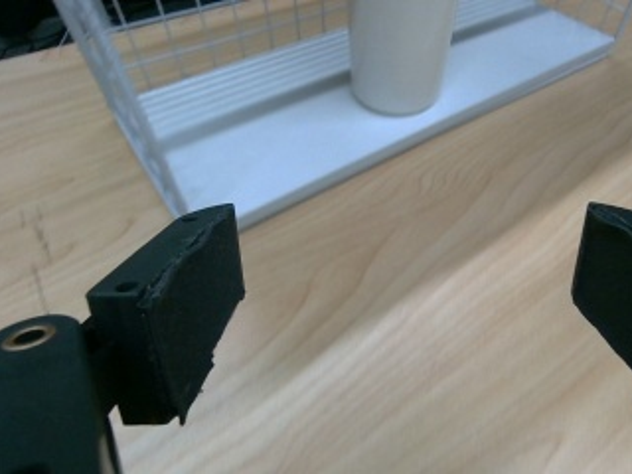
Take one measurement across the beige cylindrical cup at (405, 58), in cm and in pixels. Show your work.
Physical size ≈ 6.1 cm
Opposite edges: (350, 58), (445, 58)
Apparent size = 445 - 350 = 95 px
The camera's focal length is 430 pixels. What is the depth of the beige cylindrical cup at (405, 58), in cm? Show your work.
Depth = focal length * physical size / apparent size = 430 * 6.1 / 95 = 27.6 cm
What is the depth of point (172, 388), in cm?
7.2
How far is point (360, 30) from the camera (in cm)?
26.0
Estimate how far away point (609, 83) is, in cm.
36.8
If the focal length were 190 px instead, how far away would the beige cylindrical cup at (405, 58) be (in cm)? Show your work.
Depth = focal length * physical size / apparent size = 190 * 6.1 / 95 = 12.2 cm
